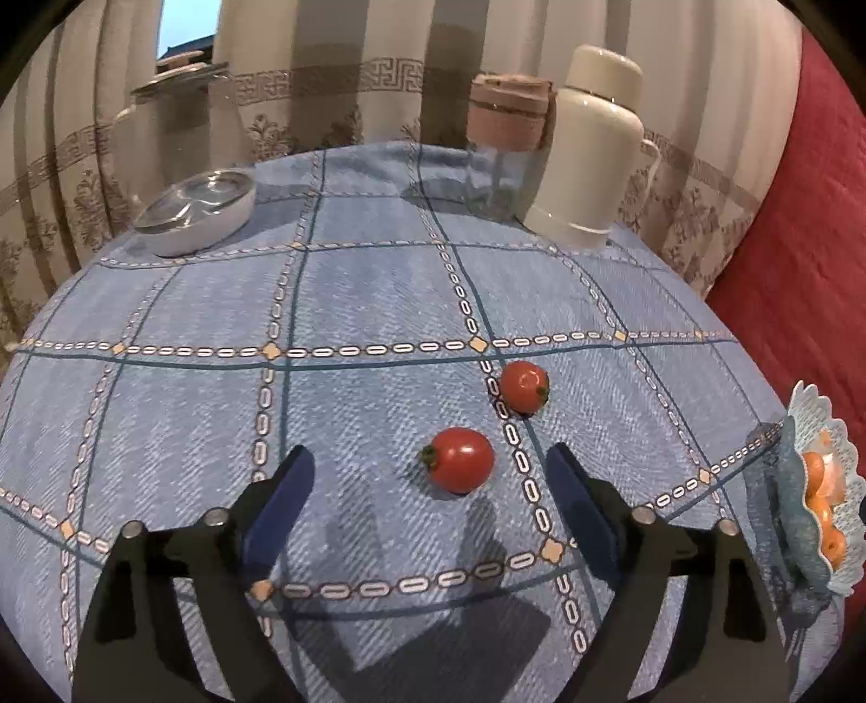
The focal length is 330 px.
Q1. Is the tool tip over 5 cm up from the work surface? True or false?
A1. False

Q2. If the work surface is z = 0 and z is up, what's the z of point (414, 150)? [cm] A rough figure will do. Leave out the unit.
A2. 4

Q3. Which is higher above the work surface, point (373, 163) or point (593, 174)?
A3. point (593, 174)

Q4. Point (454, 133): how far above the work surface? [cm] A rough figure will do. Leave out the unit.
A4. 6

